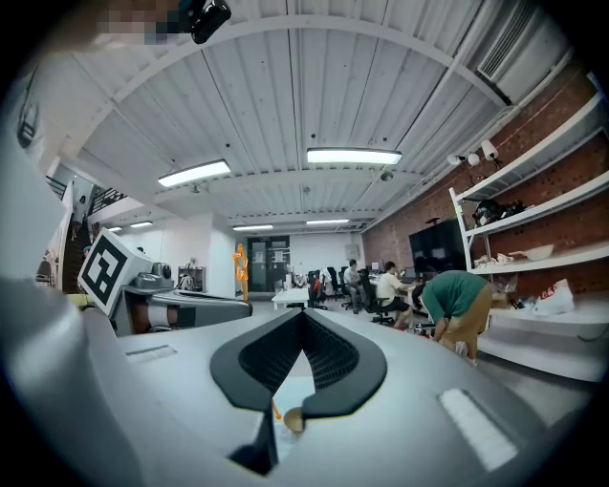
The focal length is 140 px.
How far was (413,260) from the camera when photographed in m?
2.364

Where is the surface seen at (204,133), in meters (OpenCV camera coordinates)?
(-1.281, -1.394, 1.343)

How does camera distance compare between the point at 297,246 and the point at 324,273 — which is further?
the point at 297,246

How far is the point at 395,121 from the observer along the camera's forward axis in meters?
1.282

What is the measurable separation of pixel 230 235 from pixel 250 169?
2.942m

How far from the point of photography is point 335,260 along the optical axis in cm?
469.8

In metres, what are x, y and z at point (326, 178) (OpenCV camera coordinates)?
(0.371, -1.109, 2.301)

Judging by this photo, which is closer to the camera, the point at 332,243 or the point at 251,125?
the point at 251,125

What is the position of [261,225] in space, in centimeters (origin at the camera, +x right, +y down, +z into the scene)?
(-122.3, -50.1, 400.0)

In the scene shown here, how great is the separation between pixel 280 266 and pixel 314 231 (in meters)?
1.606

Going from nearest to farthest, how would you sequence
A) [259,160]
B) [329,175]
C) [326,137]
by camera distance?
1. [326,137]
2. [259,160]
3. [329,175]

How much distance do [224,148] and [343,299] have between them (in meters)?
5.124

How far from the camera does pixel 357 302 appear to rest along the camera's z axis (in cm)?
334.7

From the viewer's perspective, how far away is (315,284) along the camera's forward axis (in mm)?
3350

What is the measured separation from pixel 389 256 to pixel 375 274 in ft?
2.201

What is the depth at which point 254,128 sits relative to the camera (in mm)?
1436

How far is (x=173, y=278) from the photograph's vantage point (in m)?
3.197

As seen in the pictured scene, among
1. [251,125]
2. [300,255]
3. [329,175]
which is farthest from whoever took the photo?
[300,255]

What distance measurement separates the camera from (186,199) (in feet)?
9.327

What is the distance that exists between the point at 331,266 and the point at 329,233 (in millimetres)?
1123

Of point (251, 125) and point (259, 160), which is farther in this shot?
point (259, 160)

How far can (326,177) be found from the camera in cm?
230.2

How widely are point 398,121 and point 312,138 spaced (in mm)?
1143
